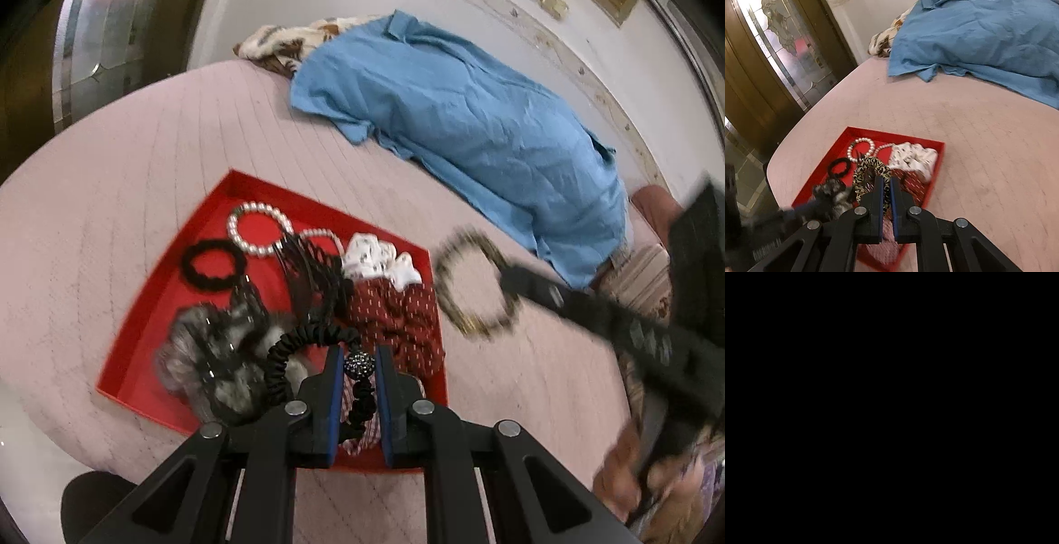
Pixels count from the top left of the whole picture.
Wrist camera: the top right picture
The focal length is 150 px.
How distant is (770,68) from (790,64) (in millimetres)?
138

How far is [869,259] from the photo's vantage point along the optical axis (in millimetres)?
162

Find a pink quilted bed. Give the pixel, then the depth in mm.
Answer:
(996, 155), 240 mm

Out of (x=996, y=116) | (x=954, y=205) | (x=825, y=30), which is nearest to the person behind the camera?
(x=954, y=205)

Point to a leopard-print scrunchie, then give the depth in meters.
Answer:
(870, 164), 0.145 meters

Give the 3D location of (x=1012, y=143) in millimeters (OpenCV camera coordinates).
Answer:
(254, 13, 243)

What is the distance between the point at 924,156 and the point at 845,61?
3.606 feet

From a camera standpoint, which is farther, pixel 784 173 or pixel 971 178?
pixel 784 173

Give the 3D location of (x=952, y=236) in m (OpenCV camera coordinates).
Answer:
(0.032, 0.052, 0.061)

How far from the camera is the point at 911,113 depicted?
1.268 feet

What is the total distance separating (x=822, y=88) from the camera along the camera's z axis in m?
0.982

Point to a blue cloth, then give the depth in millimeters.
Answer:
(985, 35), 330 millimeters

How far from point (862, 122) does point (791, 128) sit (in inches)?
28.46

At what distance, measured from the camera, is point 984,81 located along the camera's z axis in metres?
0.403

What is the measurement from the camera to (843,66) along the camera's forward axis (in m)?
1.060

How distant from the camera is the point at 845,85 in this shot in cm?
65.7

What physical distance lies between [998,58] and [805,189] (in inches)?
25.23

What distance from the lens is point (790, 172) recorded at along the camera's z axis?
372 mm

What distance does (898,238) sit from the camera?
6.2 centimetres

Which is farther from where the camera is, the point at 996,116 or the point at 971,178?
the point at 996,116
